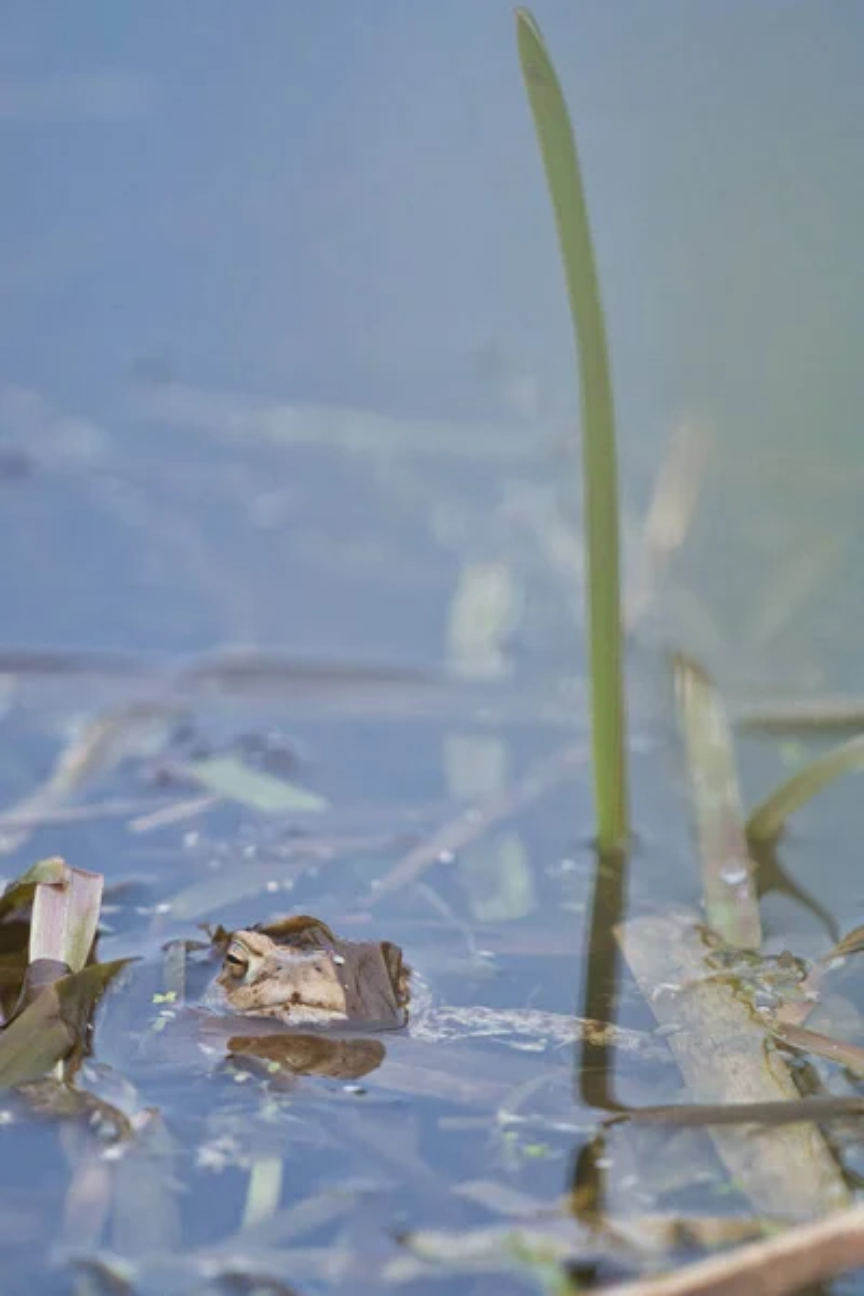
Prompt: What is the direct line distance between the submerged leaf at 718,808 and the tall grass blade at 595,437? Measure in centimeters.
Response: 9.9cm.

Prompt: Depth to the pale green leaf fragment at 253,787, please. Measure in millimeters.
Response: 551mm.

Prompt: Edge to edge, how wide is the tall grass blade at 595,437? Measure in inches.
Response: 0.3in.

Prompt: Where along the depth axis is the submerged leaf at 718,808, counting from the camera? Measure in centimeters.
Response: 51.4cm.

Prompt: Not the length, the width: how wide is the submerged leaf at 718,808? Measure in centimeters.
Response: 1.0cm.

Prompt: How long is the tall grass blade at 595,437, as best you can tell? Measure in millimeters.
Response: 173mm.

